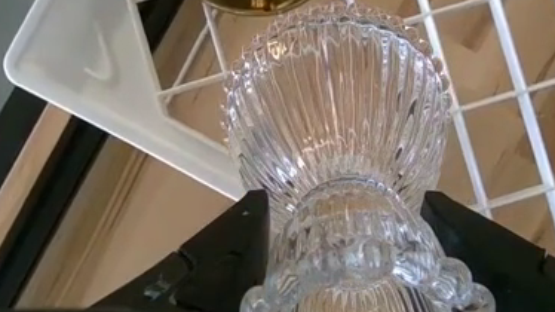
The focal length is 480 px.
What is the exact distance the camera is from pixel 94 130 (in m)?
0.308

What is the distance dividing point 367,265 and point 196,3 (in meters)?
0.263

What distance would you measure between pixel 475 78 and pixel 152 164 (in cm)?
21.7

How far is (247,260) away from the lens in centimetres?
8.3

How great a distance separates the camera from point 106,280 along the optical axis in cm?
32.0

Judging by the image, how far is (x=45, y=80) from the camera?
161mm

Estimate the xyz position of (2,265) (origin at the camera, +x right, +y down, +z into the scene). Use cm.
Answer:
(-17.1, 6.8, 30.9)

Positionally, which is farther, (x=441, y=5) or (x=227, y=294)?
(x=441, y=5)

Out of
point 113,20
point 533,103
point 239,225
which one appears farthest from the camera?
point 533,103

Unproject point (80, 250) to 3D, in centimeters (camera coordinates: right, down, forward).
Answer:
(-12.7, 6.1, 32.0)

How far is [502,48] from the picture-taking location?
30.2 cm

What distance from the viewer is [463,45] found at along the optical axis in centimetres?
30.3

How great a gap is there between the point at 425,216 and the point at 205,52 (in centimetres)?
23.7

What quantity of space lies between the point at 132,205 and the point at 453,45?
0.232 metres

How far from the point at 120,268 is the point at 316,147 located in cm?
24.7

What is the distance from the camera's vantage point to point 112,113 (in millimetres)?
164

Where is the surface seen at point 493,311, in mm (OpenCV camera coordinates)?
(34, 24, 74)

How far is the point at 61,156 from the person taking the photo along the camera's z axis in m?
0.307

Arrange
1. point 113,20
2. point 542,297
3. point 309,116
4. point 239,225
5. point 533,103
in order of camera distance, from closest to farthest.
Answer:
point 542,297 < point 239,225 < point 309,116 < point 113,20 < point 533,103

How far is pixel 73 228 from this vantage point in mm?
319

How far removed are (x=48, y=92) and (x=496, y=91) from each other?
26.1cm

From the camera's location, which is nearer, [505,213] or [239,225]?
[239,225]

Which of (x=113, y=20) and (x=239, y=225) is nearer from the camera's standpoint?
(x=239, y=225)
